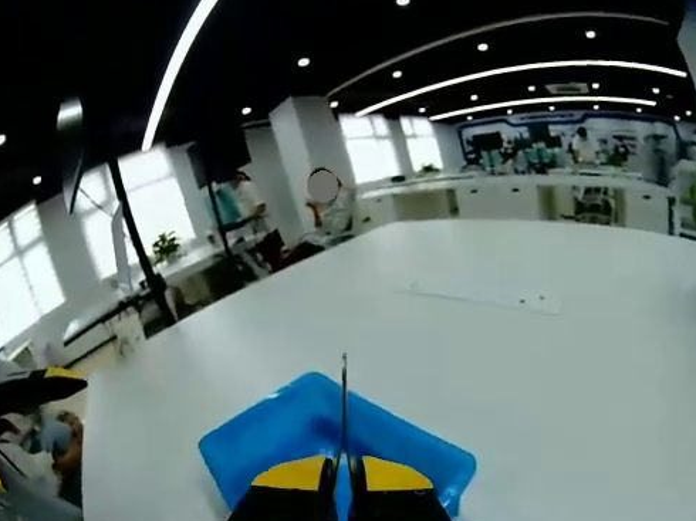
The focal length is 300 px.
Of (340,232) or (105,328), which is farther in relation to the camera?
(105,328)

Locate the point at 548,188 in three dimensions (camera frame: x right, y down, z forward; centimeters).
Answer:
(189.1, -77.8, 234.4)

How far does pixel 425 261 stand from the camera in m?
0.638

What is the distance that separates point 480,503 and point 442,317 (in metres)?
0.272

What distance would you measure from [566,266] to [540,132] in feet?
16.991

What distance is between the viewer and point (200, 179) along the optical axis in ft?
6.012

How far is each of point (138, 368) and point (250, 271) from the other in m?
1.904

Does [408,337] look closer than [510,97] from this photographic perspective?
Yes

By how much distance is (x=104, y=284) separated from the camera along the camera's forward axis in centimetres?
307.7

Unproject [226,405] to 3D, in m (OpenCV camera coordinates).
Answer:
(-0.144, 0.165, 0.300)

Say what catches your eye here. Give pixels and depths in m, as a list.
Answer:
- blue container (436, 467): 0.140 m

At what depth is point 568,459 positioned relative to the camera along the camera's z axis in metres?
0.136

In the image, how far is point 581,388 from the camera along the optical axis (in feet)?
0.636

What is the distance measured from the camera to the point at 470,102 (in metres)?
5.358

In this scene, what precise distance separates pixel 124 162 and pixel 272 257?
2962 mm

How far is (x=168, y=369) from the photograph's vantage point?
16.56 inches

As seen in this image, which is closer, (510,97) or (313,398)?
(313,398)

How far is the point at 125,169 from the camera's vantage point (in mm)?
3273
